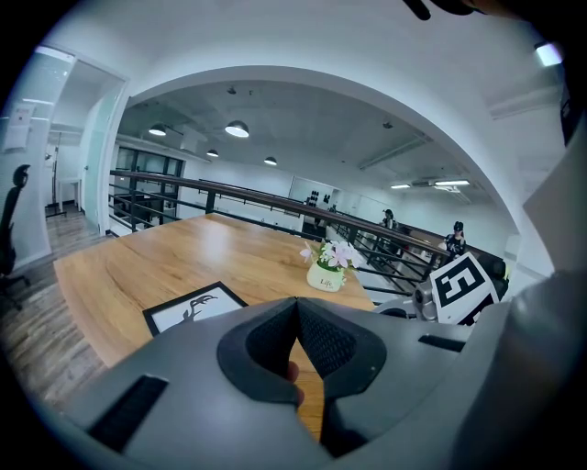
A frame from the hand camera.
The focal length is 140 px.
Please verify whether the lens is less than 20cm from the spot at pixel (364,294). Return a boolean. False
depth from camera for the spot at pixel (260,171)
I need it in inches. 213.0in
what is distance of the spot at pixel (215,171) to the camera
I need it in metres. 5.409m
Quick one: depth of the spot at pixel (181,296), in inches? 9.7in
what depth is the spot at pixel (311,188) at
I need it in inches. 215.5in
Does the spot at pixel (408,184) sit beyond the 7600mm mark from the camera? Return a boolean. False
